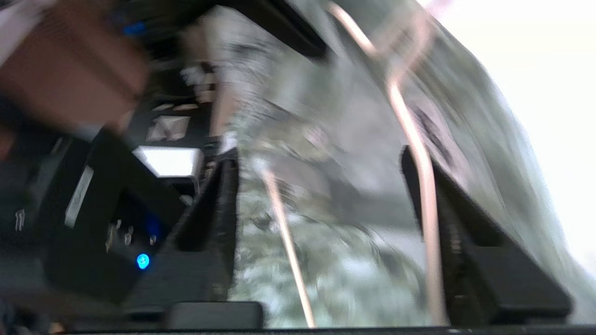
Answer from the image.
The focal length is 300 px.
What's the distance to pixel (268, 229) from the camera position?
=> 373 mm
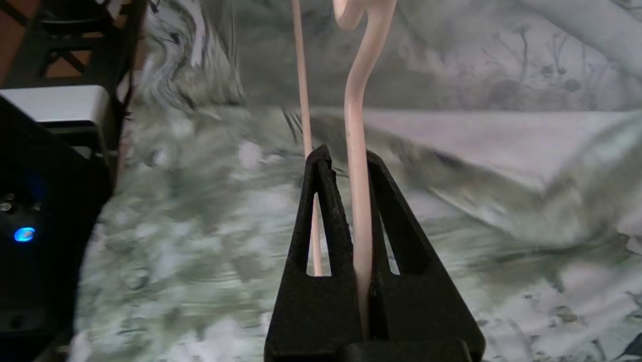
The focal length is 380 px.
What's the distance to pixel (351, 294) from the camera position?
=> 79 mm
